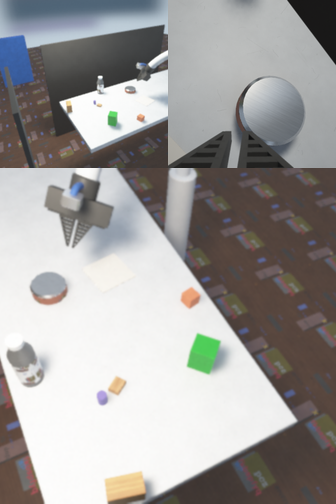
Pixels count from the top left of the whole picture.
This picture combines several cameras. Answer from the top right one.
far object the spot at pixel (168, 1) vs the can at (271, 110): the spot at pixel (168, 1)
depth to the spot at pixel (308, 116): 260 mm
the spot at pixel (201, 0) vs the spot at pixel (261, 101) nearer camera: the spot at pixel (261, 101)
